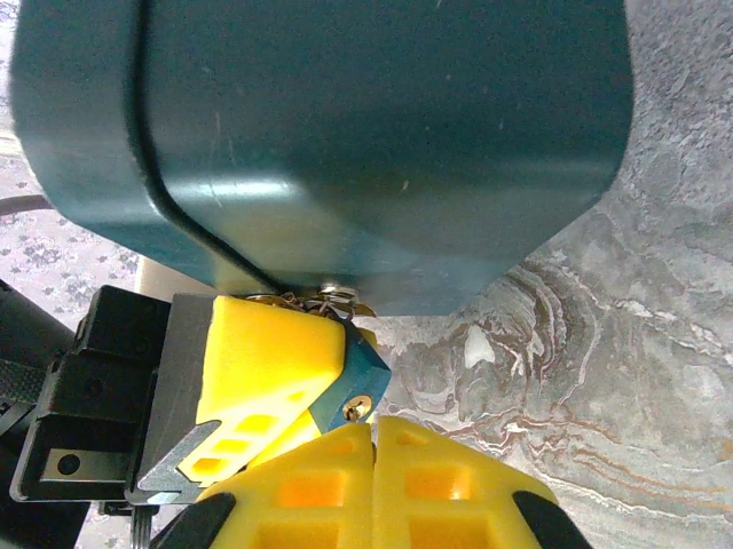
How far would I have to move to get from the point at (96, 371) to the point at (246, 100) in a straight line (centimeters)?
13.0 cm
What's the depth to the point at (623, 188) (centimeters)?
12.6 cm
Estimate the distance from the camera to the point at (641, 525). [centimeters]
11.4 cm
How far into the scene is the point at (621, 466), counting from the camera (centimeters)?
12.1 cm
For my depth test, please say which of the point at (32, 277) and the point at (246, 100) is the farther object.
the point at (32, 277)
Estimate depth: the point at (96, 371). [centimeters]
14.5 cm
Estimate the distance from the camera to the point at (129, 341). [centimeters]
15.3 cm
